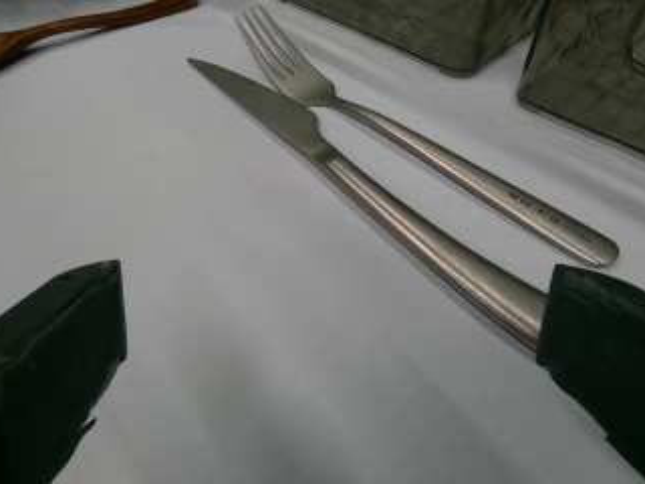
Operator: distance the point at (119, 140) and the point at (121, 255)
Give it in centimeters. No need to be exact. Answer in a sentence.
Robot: Taking depth into account, the point at (119, 140) and the point at (121, 255) are 7 centimeters apart.
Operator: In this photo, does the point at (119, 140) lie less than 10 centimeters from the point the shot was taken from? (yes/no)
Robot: no
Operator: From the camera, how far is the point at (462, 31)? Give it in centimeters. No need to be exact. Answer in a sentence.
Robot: Seen from the camera, the point at (462, 31) lies at a depth of 20 centimeters.
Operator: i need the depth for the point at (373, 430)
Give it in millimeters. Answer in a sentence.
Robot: Looking through the camera, the point at (373, 430) is about 119 millimeters away.
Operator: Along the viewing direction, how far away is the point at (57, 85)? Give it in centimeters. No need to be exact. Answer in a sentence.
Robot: Seen from the camera, the point at (57, 85) lies at a depth of 24 centimeters.
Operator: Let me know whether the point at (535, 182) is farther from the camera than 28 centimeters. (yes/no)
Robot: no
